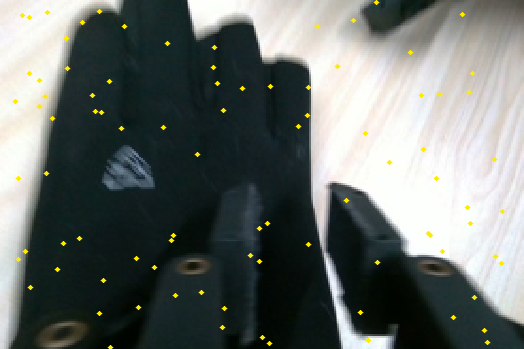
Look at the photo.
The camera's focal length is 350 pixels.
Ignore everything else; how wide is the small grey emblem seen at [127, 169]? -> 16 millimetres
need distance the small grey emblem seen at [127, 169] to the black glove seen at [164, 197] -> 19 millimetres
